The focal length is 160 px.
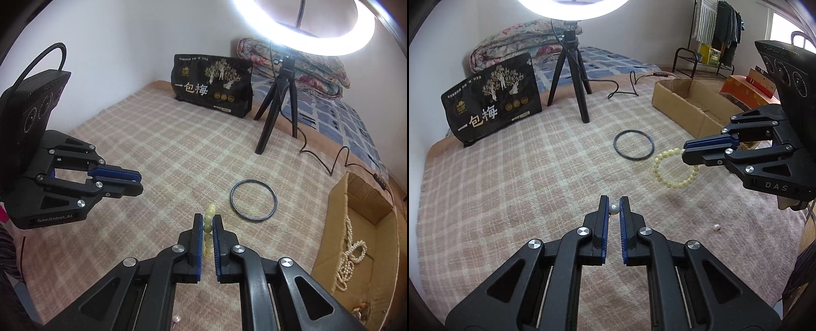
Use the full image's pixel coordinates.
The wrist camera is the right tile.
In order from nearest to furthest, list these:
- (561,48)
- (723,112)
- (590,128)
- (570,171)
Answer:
(570,171) → (590,128) → (723,112) → (561,48)

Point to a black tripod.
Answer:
(577, 83)

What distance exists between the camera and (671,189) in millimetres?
212

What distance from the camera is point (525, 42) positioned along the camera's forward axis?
0.640 meters

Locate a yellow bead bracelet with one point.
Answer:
(673, 169)

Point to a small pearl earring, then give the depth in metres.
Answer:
(614,209), 0.116 metres

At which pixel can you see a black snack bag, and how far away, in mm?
(493,99), 249 mm

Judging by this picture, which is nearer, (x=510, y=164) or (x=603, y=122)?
(x=510, y=164)

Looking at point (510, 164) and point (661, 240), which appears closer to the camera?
point (661, 240)

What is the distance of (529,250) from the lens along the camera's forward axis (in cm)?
5.9

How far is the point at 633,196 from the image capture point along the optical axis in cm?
20.4

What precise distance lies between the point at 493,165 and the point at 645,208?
0.868ft

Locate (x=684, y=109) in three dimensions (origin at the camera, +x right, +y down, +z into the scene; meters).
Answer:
(0.145, -0.103, 0.282)

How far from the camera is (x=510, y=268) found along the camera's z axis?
4.7 cm

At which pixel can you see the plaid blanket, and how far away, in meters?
(516,178), 0.212 meters

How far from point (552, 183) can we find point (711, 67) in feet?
10.647

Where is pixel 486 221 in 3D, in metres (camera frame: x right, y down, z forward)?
(-0.180, 0.086, 0.157)

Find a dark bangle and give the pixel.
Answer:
[634,144]

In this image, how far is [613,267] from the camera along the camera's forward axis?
14.3cm

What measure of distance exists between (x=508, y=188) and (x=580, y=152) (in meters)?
0.132

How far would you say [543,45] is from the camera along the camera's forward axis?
0.726 metres

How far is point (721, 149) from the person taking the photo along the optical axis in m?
0.118

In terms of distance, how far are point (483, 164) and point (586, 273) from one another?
0.861 feet
